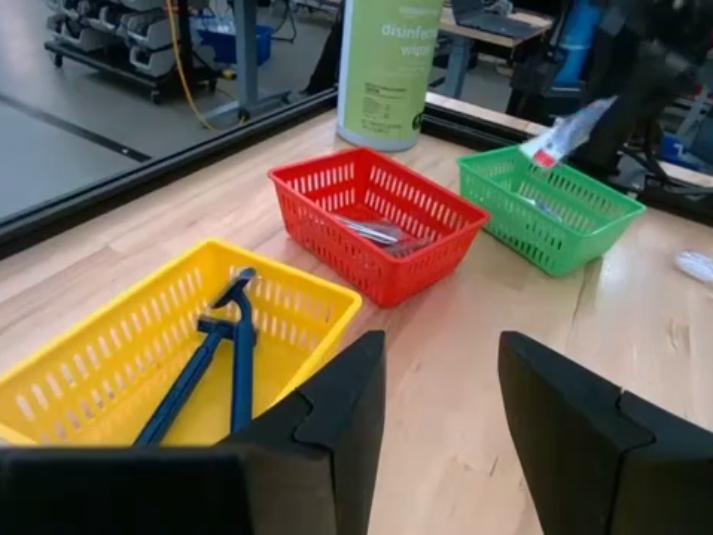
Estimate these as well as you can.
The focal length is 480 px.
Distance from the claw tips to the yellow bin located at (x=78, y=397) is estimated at 22.1 centimetres.
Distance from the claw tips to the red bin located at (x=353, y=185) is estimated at 37.1 centimetres.
